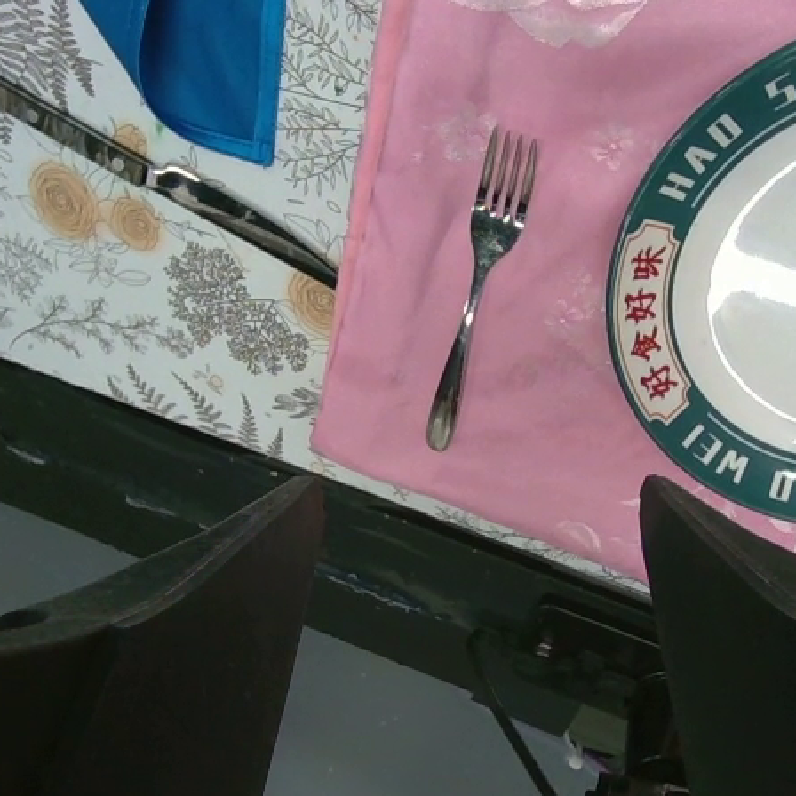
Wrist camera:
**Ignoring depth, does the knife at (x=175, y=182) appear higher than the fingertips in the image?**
yes

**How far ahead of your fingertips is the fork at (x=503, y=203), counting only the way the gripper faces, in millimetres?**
around 170mm

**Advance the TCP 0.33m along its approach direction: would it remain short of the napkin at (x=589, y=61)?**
no

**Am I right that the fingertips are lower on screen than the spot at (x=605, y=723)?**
no

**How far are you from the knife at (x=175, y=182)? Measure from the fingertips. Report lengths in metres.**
around 0.261m

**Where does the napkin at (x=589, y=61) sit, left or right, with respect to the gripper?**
right

